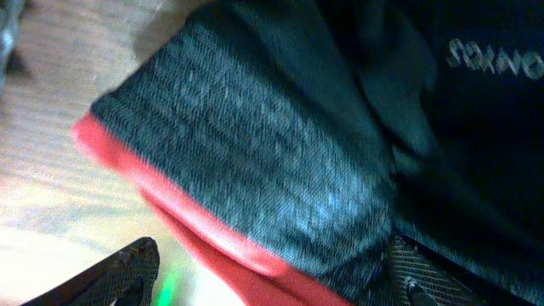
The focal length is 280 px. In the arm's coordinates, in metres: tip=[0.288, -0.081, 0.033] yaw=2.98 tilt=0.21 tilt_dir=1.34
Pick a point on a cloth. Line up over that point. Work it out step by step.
Cloth: pixel (318, 130)
Going straight down, the gripper lands at: (274, 165)
Error right in the picture ≈ 0.014 m
Error up in the picture ≈ 0.037 m
Picture right, in the arm's axes = (cos(yaw), sin(yaw)) = (cos(2.98), sin(2.98)) = (-0.987, 0.161)
Picture up, in the arm's axes = (-sin(yaw), cos(yaw)) = (-0.161, -0.987)
Move = error right × picture right + error up × picture up = 0.014 × (-0.987, 0.161) + 0.037 × (-0.161, -0.987) = (-0.020, -0.034) m
Target = tip + move = (0.288, -0.081) + (-0.020, -0.034) = (0.268, -0.115) m
Distance to move = √((-0.020)² + (-0.034)²) = 0.039 m
Lined up to begin with (within 0.02 m)? 0.039 ≥ 0.02, so no
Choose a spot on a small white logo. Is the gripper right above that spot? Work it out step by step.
Small white logo: pixel (467, 53)
Going straight down, the gripper lands at: (274, 165)
Error right in the picture ≈ 0.063 m
Error up in the picture ≈ 0.057 m
Picture right, in the arm's axes = (cos(yaw), sin(yaw)) = (cos(2.98), sin(2.98)) = (-0.987, 0.161)
Picture up, in the arm's axes = (-sin(yaw), cos(yaw)) = (-0.161, -0.987)
Move = error right × picture right + error up × picture up = 0.063 × (-0.987, 0.161) + 0.057 × (-0.161, -0.987) = (-0.071, -0.046) m
Target = tip + move = (0.288, -0.081) + (-0.071, -0.046) = (0.217, -0.127) m
Distance to move = √((-0.071)² + (-0.046)²) = 0.085 m
Lined up (within 0.02 m)? 0.085 ≥ 0.02, so no
